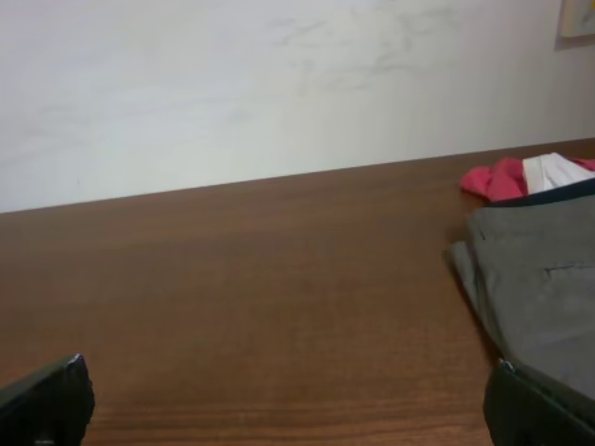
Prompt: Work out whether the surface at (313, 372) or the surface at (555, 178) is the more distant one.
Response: The surface at (555, 178).

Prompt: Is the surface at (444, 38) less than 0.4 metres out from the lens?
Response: Nope.

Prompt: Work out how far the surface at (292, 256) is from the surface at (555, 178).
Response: 0.281 metres.

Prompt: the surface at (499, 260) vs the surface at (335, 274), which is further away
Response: The surface at (335, 274).

